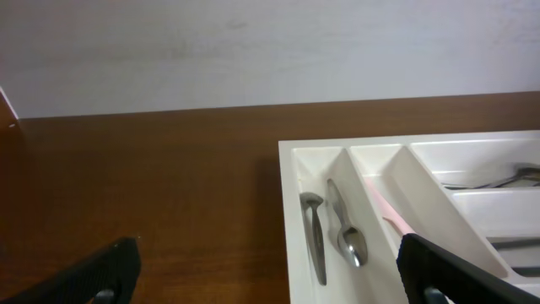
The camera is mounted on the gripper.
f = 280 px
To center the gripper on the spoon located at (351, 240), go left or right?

right

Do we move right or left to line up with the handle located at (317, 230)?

right

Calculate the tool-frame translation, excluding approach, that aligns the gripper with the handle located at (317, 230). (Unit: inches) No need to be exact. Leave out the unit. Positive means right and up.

(2, -6)

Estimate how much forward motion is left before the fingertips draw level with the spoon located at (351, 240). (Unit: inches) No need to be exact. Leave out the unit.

6

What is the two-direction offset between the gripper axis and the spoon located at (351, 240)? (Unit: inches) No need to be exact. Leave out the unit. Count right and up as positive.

(3, -5)

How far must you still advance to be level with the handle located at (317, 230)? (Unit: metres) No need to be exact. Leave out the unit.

0.17

